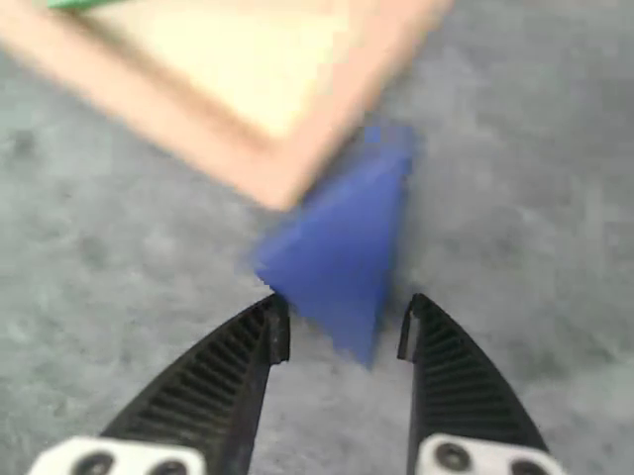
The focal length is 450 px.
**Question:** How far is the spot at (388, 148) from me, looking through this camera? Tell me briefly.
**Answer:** Around 10.6 centimeters.

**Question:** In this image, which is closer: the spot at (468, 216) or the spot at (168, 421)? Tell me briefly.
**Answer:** Closer: the spot at (168, 421)

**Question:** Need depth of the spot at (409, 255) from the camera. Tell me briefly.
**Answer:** I'd say 11.9 centimeters.

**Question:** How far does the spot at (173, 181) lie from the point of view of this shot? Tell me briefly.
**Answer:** Close to 11.0 centimeters.

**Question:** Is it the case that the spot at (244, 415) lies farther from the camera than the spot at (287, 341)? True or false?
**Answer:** false

